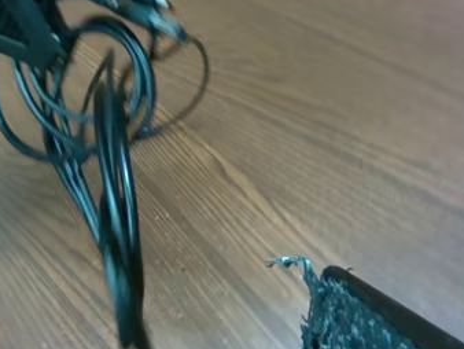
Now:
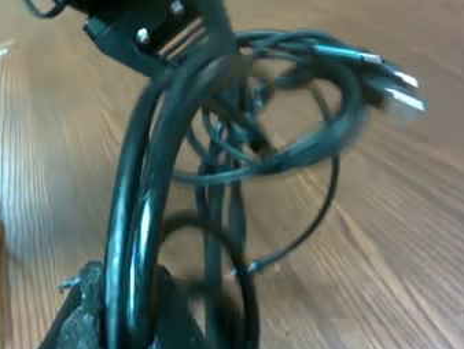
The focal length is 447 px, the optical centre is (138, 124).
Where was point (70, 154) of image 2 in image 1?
out of view
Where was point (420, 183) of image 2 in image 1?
[276, 117]
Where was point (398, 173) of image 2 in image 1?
[258, 113]
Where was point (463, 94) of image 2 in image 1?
[301, 36]
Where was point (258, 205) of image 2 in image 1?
[145, 165]
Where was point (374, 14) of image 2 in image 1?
out of view
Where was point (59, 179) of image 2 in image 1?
out of view
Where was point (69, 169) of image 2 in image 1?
out of view
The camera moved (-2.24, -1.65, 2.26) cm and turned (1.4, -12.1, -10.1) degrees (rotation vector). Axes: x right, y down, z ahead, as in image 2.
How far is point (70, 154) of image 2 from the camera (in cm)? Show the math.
Match in image 1: out of view, so can't triangulate
Depth by eye ≈ 62.3 cm
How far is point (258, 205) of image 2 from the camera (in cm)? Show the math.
Match in image 1: (145, 165)
Lens distortion: small
Without the rotation = (145, 165) rotated by (-1.4, 12.1, 10.1) degrees = (232, 186)
Shift in x = 232 - 258 = -26 px
Pixels from centre = 232 - 138 = 94 px
Depth = (focal length * move right - pixels from centre * move ahead) / shift = (447 * (-2.24) - 94 * 2.26) / (-26) = (-1001.28 - 212.44) / (-26) = -1213.72 / (-26) = 46.7 cm
